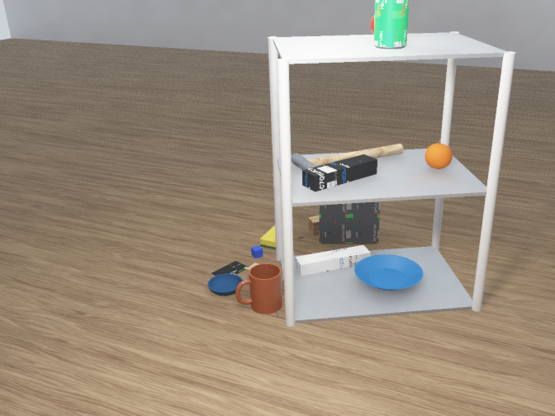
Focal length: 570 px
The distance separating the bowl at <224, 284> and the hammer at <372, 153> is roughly 0.5 m.
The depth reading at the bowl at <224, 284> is 1.4 m.
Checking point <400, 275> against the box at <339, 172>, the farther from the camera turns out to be point <400, 275>.
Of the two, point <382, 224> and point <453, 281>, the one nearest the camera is point <453, 281>.
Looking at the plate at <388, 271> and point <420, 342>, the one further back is the plate at <388, 271>.
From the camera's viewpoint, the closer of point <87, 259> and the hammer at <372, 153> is the hammer at <372, 153>.
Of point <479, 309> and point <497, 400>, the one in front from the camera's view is point <497, 400>.
